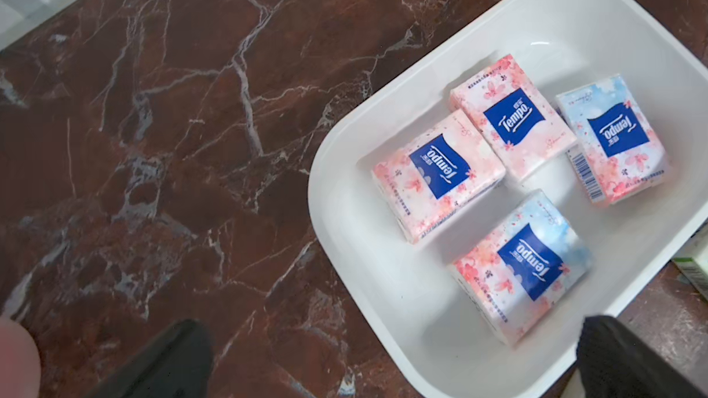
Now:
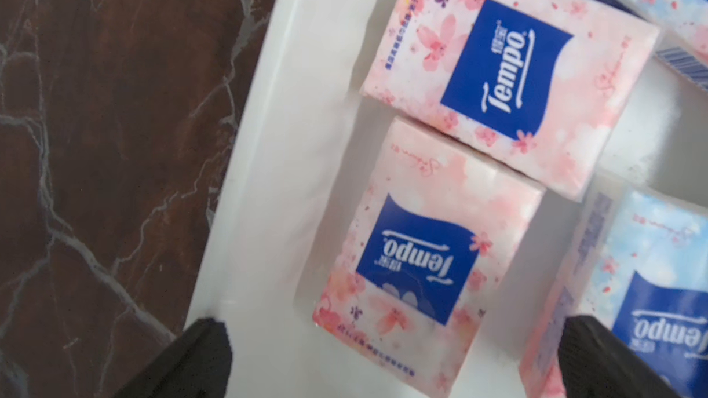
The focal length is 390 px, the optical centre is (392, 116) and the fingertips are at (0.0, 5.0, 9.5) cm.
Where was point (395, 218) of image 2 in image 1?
[440, 143]
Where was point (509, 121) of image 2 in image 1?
[507, 135]
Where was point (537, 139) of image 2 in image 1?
[514, 148]
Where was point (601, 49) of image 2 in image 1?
[553, 130]
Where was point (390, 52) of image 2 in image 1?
[473, 83]
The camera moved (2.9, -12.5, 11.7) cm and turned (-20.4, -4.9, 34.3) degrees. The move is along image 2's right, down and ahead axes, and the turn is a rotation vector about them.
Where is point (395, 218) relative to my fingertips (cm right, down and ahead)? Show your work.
Match in image 1: (440, 143)
Lens distortion: small
Without the rotation = (440, 143) rotated by (20.4, 4.9, -34.3) degrees = (441, -36)
Disparity in y = -36 - 218 = -254 px
Pixels from centre = -36 - 116 = -152 px
Depth = (focal length * move down - pixels from centre * move ahead) / disparity = (390 * (-12.5) - (-152) * 11.7) / (-254) = (-4875 - (-1778.4)) / (-254) = -3096.6 / (-254) = 12.2 cm
Right of the camera: about 0.1 cm
Down from the camera: about 3.0 cm
From the fingertips = (right, down, depth) - fingertips = (0.1, 3.0, 12.2) - (0.0, 5.0, 9.5) = (0.1, -2.0, 2.7) cm
Between the fingers? no
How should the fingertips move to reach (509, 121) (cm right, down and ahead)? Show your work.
Match in image 1: (507, 135)
Lens distortion: small
Without the rotation = (507, 135) rotated by (20.4, 4.9, -34.3) degrees = (499, -90)
Disparity in y = -90 - 121 = -211 px
Pixels from centre = -90 - 116 = -206 px
Depth = (focal length * move down - pixels from centre * move ahead) / disparity = (390 * (-12.5) - (-206) * 11.7) / (-211) = (-4875 - (-2410.2)) / (-211) = -2464.8 / (-211) = 11.7 cm
Right of the camera = (x - centre x) * depth / focal length = (509 - 392) * 11.7 / 390 = 3.5 cm
Down from the camera = (y - centre y) * depth / focal length = (121 - 116) * 11.7 / 390 = 0.1 cm
From the fingertips = (right, down, depth) - fingertips = (3.5, 0.1, 11.7) - (0.0, 5.0, 9.5) = (3.5, -4.9, 2.2) cm
Between the fingers? no
